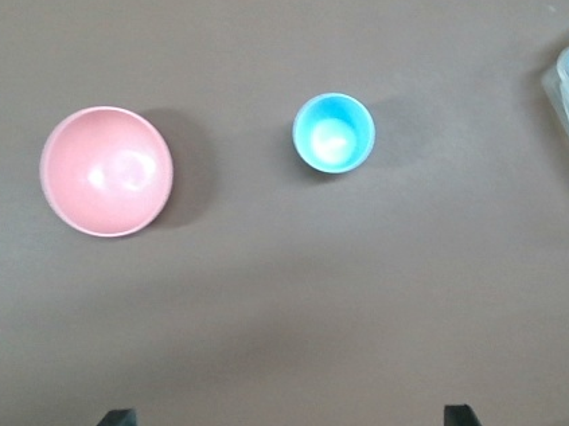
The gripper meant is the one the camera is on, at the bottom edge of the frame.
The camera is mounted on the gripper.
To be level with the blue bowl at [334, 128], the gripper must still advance 422 mm.
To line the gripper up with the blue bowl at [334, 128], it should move 22 mm right and 116 mm up.
